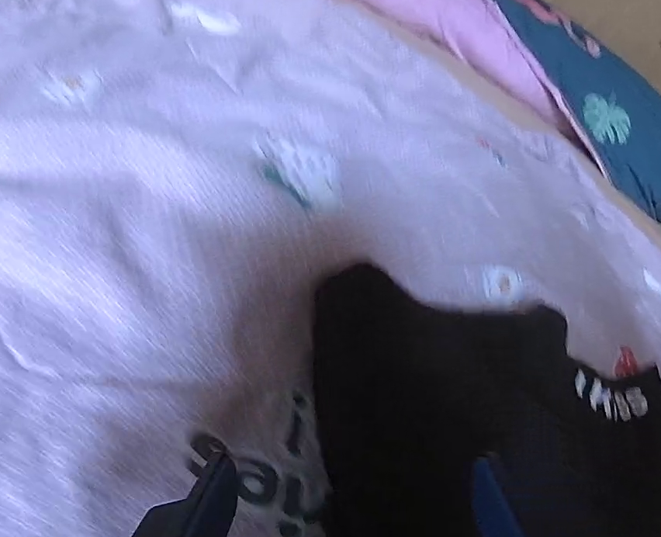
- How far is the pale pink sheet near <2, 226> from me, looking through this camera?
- ~6.0 inches
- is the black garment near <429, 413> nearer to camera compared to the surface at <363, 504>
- no
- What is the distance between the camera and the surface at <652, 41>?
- ~79.5 inches
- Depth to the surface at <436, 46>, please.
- ~36.1 inches
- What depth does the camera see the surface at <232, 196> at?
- ~8.5 inches
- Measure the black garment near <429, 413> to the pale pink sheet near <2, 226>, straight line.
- ~7.0 inches
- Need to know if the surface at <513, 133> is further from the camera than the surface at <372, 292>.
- yes
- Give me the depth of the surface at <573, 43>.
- ~35.5 inches
